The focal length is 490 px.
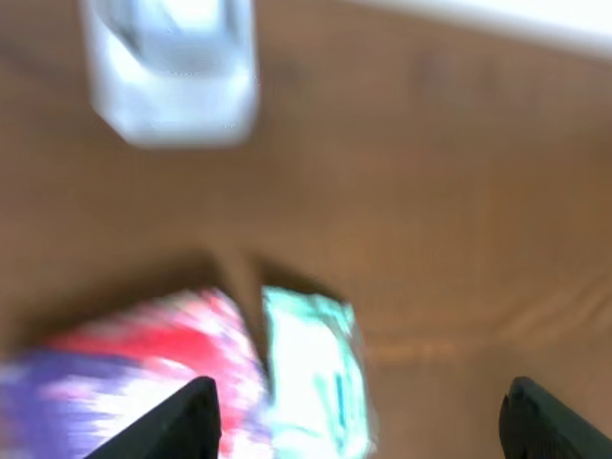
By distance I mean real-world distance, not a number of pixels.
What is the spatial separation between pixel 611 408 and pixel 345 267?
0.996 ft

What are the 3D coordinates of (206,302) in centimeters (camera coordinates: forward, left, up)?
(27.4, 5.4, -4.0)

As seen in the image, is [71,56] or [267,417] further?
[71,56]

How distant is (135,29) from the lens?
283mm

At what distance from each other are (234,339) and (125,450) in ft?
0.68

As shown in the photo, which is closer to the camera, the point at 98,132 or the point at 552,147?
the point at 98,132

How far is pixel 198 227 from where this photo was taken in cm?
33.6

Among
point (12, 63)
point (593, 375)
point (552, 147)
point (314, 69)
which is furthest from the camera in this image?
point (552, 147)

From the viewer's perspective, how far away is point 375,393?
35.2 centimetres

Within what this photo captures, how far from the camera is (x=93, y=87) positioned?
333 mm

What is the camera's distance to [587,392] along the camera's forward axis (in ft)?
1.40

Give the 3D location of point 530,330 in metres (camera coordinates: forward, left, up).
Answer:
(0.418, -0.202, -0.091)

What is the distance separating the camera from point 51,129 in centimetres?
31.8

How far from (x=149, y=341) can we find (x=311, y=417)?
0.10 m

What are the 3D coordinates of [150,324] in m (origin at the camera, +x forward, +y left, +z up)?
(0.262, 0.079, -0.049)

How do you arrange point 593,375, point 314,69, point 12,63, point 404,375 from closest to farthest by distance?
point 12,63, point 404,375, point 314,69, point 593,375

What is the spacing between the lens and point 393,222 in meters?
0.39

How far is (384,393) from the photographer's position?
0.35m

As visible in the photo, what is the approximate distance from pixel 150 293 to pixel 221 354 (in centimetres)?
7.5

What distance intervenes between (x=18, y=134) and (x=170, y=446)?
0.29 metres

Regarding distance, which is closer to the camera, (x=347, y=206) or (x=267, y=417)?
(x=267, y=417)

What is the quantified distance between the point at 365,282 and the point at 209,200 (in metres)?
0.13

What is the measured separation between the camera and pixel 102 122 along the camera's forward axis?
32.9 centimetres
